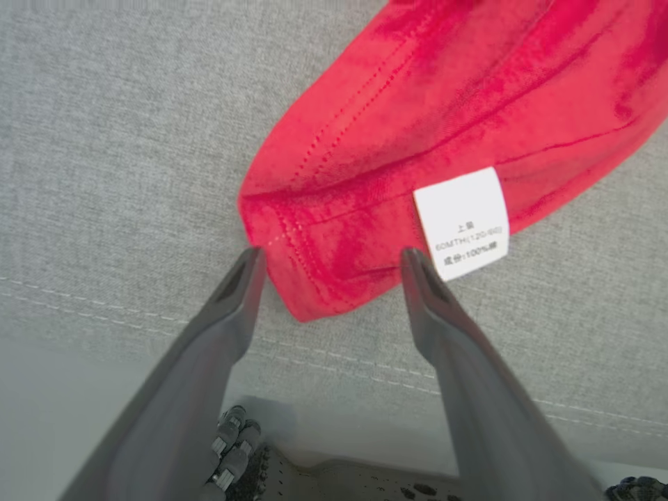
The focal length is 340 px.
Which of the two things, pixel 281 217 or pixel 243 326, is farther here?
pixel 281 217

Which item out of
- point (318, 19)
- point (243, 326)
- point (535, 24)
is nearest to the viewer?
point (243, 326)

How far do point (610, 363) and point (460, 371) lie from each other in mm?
106

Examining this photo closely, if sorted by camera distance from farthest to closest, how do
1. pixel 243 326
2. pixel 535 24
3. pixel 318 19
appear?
pixel 318 19
pixel 535 24
pixel 243 326

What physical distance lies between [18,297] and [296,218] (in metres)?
0.109

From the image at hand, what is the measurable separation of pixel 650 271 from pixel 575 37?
0.093 metres

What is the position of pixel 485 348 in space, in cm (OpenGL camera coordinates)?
(3.2, -2.1, -7.3)

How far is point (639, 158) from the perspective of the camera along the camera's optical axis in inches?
5.31

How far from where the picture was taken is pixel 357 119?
9.4cm

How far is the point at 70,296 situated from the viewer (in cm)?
11.8

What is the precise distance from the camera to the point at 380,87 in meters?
0.096

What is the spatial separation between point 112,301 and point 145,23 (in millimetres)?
101

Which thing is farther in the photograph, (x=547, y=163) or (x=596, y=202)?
(x=596, y=202)

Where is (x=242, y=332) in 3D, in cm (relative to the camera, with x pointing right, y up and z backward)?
(-2.2, -2.0, -8.1)

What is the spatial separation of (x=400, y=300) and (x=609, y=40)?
119mm

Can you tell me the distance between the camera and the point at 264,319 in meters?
0.122

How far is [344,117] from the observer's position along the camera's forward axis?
0.093m

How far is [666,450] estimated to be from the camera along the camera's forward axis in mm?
148

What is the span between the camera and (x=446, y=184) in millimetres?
105

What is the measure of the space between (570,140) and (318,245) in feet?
0.284

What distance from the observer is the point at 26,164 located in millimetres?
110

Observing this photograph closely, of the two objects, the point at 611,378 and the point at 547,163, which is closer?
the point at 547,163

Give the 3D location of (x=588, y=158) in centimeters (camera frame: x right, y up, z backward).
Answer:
(8.3, 3.0, -11.0)
